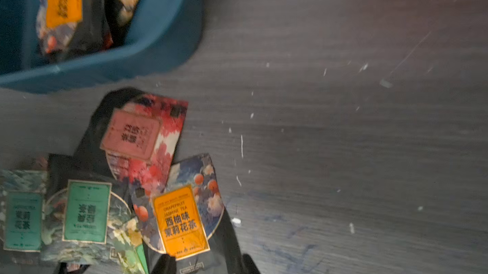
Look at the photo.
**Question:** Suppose the picture is shown in a mirror. Does the green label near (x=88, y=195) then appear on the left?
**Answer:** no

**Question:** If one sentence says the green label near (x=88, y=195) is not left of centre and another says the green label near (x=88, y=195) is not right of centre, which sentence is wrong, the second or the first?
**Answer:** the first

